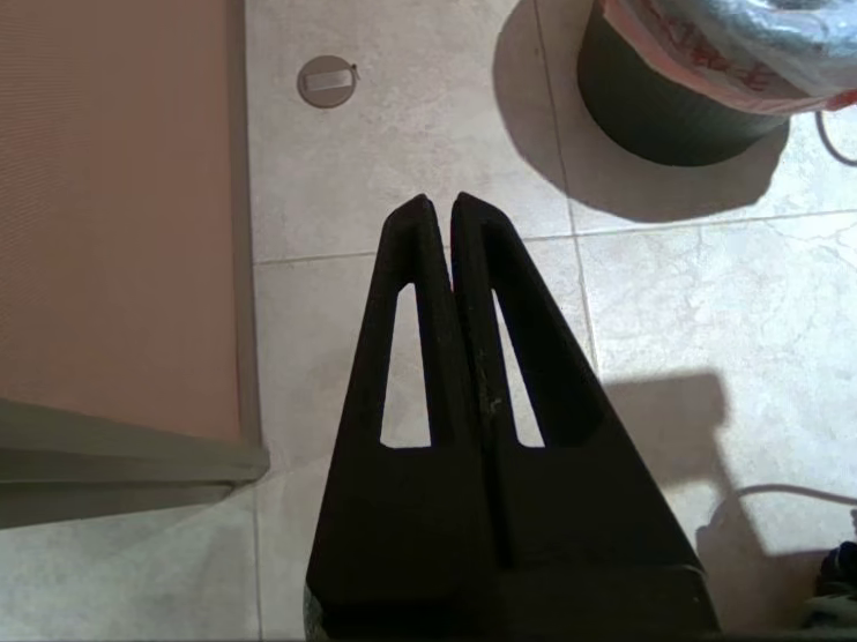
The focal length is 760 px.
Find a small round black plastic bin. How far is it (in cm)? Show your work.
Location: (656, 116)
Opposite edges: (579, 57), (739, 153)
Size in the image = √((739 - 579)² + (153 - 57)²) = 187 px
Actual size ≈ 17.3 cm
Depth = focal length · actual size / size in the image = 760 · 17.3 / 187 = 70.3 cm
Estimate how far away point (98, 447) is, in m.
0.30
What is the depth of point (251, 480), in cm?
62.3
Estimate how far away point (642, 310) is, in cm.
68.3
